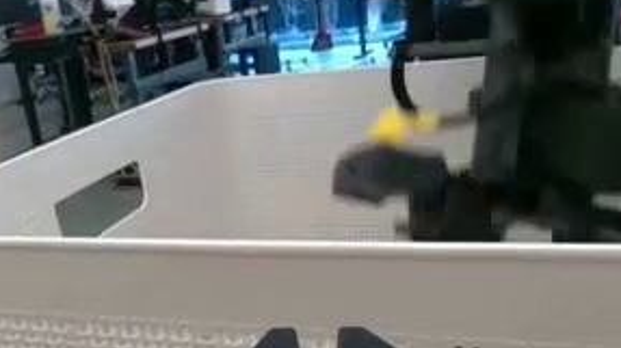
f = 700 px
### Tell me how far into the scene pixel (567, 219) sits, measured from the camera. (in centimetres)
30 cm

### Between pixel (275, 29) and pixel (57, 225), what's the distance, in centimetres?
508 cm

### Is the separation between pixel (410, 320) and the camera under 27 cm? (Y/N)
Y

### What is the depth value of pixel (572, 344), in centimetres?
15 cm

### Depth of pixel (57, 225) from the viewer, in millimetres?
311 mm

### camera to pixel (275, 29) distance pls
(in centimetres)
527 cm

